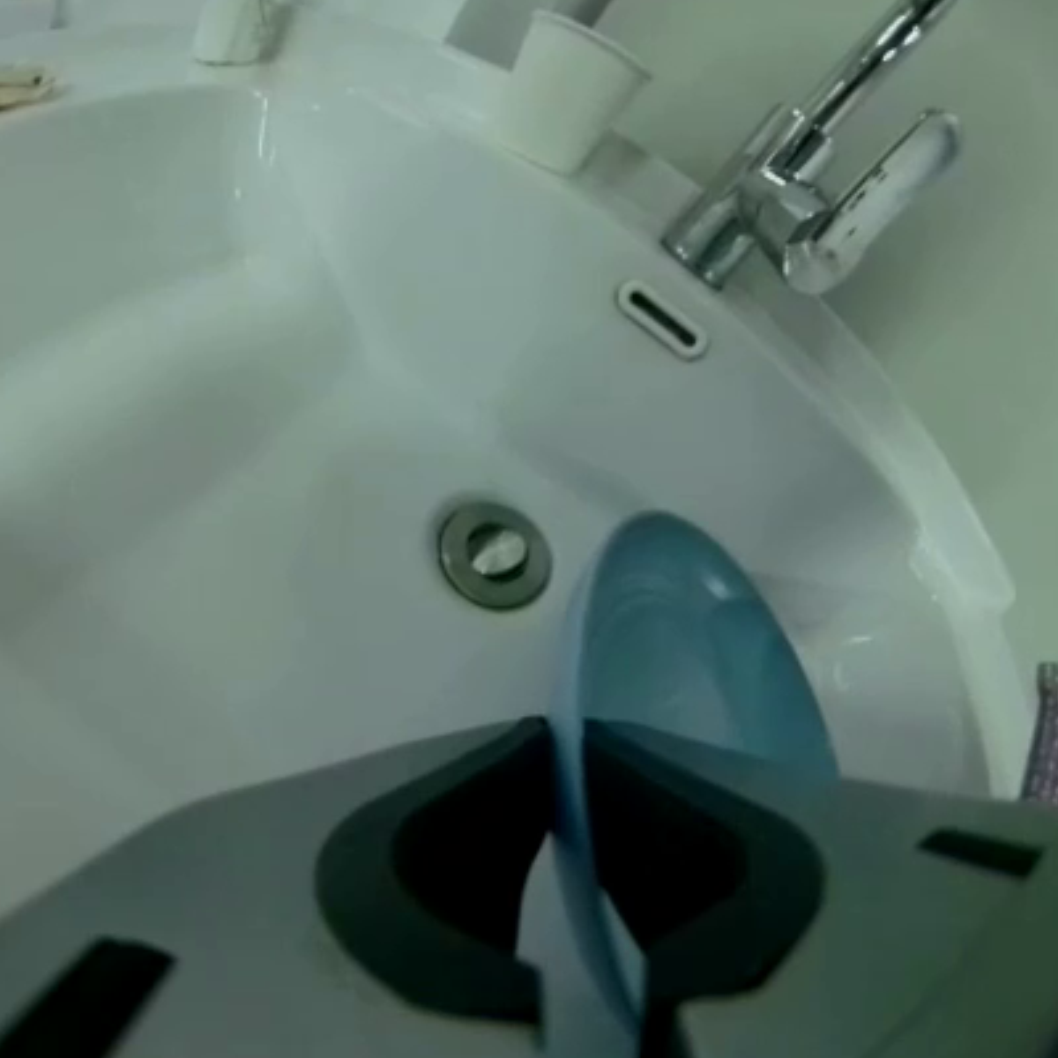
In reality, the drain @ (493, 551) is 6.4 cm wide.
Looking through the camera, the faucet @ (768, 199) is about 15.2 cm away.
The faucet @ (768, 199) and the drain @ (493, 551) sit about 23.3 cm from each other.
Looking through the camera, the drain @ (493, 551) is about 21.4 cm away.
